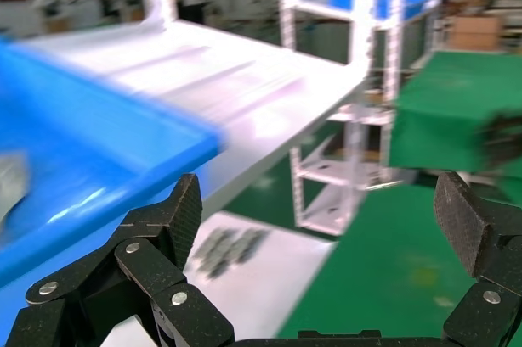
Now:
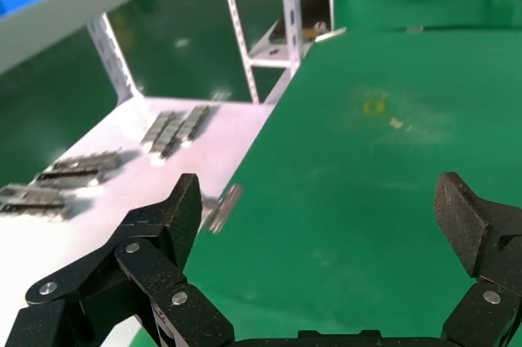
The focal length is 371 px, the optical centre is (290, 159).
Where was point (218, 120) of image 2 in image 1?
[268, 246]
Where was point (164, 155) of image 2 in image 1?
[212, 275]
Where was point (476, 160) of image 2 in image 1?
out of view
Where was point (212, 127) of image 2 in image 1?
[263, 253]
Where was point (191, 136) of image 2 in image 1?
[241, 259]
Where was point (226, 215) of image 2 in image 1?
out of view
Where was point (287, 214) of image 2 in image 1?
out of view
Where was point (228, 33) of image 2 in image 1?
hidden
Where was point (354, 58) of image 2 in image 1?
[407, 215]
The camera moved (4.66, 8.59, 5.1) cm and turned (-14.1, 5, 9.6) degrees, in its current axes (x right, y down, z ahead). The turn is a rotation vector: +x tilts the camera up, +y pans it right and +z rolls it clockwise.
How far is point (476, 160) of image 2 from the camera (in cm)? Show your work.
In image 1: out of view, so can't triangulate
Depth ≈ 47.5 cm
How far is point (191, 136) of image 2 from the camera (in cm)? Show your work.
In image 1: (241, 259)
Lens distortion: small
With the camera's turn undone = (241, 259) rotated by (14.1, -5, -9.6) degrees = (220, 176)
Disparity in y = 176 − 136 = 40 px
Pixels from centre = 176 − 159 = 17 px
Depth = (focal length × move down − pixels from centre × move ahead) / disparity = (371 × 8.59 − 17 × 5.1) / 40 = (3186.89 − 86.7) / 40 = 3100.19 / 40 = 77.5 cm
